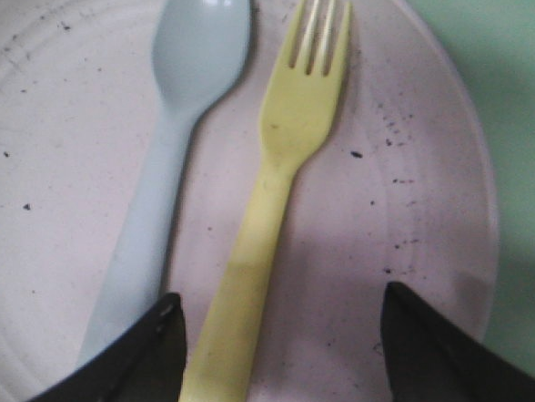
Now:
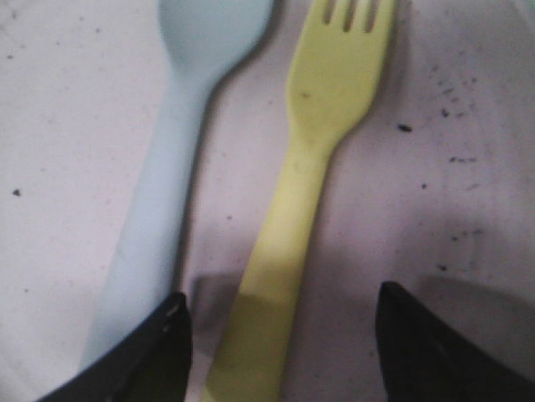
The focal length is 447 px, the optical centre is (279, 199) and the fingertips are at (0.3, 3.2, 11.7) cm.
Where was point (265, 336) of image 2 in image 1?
[239, 329]
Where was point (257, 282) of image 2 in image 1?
[233, 284]
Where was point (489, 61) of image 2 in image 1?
[422, 101]
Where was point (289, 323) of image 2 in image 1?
[259, 318]
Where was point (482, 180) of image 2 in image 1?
[418, 198]
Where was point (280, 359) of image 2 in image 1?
[252, 348]
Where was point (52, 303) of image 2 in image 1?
[56, 302]
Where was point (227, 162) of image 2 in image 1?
[208, 182]
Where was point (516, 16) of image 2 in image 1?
[439, 65]
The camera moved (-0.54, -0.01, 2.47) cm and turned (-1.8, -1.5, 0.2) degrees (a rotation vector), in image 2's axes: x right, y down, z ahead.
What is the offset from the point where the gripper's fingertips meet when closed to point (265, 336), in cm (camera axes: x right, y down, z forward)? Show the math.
Same point in image 1: (239, 329)
Lens distortion: small
Without the rotation = (239, 329) rotated by (1.8, 1.5, -0.2) degrees = (251, 314)
Shift in y = 314 − 336 = -22 px
Pixels from centre = 314 − 199 = 115 px
Depth = (focal length × move down − pixels from centre × move ahead) / shift = (447 × (-0.01) − 115 × 2.47) / (-22) = (-4.47 − 284.05) / (-22) = -288.52 / (-22) = 13.1 cm
Right of the camera = (x − centre x) × depth / focal length = (265 − 279) × 13.1 / 447 = -0.4 cm
Down from the camera = (y − centre y) × depth / focal length = (336 − 199) × 13.1 / 447 = 4.0 cm
Offset = (right, down, depth) − fingertips = (-0.4, 4.0, 13.1) − (0.3, 3.2, 11.7) = (-0.7, 0.8, 1.4) cm
Would closing now pinch that exact spot? maybe
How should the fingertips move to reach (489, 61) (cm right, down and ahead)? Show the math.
Same point in image 1: (422, 101)
Lens distortion: small
Without the rotation = (422, 101) rotated by (1.8, 1.5, -0.2) degrees = (436, 85)
Shift in x = 436 − 489 = -53 px
Pixels from centre = 436 − 279 = 157 px
Depth = (focal length × move right − pixels from centre × move ahead) / shift = (447 × (-0.54) − 157 × 2.47) / (-53) = (-241.38 − 387.79) / (-53) = -629.17 / (-53) = 11.9 cm
Right of the camera = (x − centre x) × depth / focal length = (489 − 279) × 11.9 / 447 = 5.6 cm
Down from the camera = (y − centre y) × depth / focal length = (61 − 199) × 11.9 / 447 = -3.7 cm
Offset = (right, down, depth) − fingertips = (5.6, -3.7, 11.9) − (0.3, 3.2, 11.7) = (5.3, -6.9, 0.2) cm
Would closing now pinch that exact spot? no
